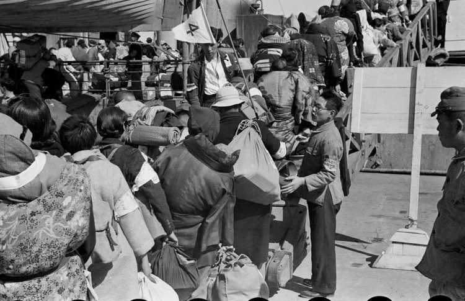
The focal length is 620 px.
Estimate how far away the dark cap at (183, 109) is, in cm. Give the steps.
Opposite edges: (175, 109), (190, 107)
True size ≈ 15.6 cm
Size in pixels = √((190 - 175)² + (109 - 107)²) = 15 px
Distance = focal length · true size / size in pixels = 620 · 15.6 / 15 = 644.8 cm
